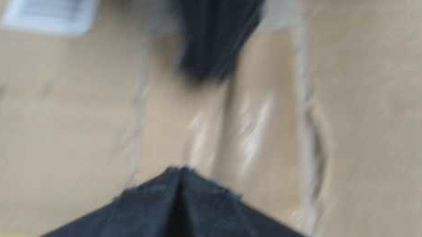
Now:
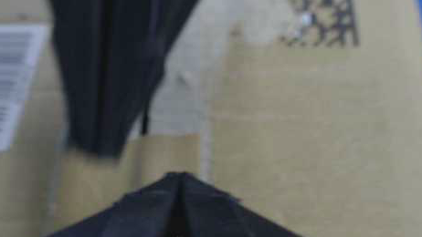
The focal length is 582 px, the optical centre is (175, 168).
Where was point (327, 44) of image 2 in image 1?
out of view
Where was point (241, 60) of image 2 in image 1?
out of view
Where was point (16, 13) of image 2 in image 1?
out of view
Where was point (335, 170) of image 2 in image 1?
out of view
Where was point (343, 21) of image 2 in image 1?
out of view
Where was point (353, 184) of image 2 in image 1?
out of view
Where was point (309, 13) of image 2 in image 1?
out of view
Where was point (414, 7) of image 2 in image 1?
out of view
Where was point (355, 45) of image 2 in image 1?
out of view
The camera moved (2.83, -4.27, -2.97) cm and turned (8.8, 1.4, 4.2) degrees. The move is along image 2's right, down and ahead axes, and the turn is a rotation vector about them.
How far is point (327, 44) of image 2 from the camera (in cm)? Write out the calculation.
In image 1: out of view, so can't triangulate
Estimated depth ~ 21.2 cm
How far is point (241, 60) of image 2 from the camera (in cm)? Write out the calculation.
In image 1: out of view, so can't triangulate
Estimated depth ~ 21.1 cm
